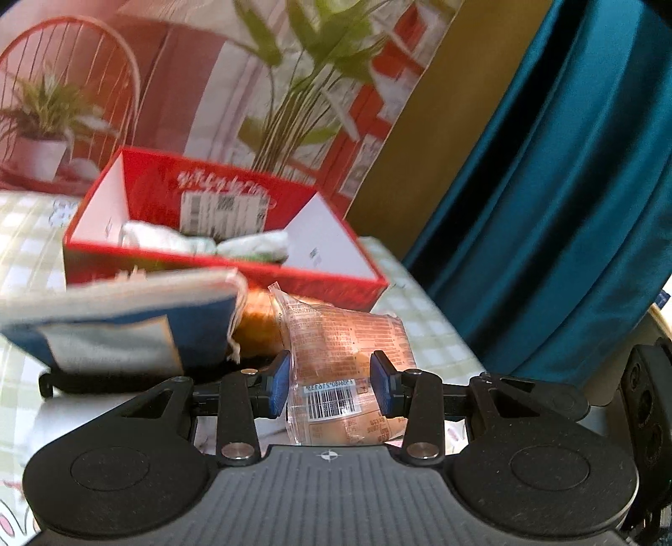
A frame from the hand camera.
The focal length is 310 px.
1. Roughly how much farther back than point (182, 413) is point (449, 310)? Answer in centimetres.
69.5 cm farther.
2. Roughly how much farther back than point (432, 411) is point (516, 91)? Answer in centimetres.
50.1 cm farther.
3. Roughly how much farther back than point (271, 74) is point (305, 150)? Answer in centimetres.
11.9 cm farther.
4. Tell me the distance from the camera to point (157, 229). Answer in centimetres.
Roughly 34.7 cm from the viewpoint.
5. How far do you reckon point (432, 411) is from point (182, 413)? Answer in centimetres.
Roughly 6.6 cm.
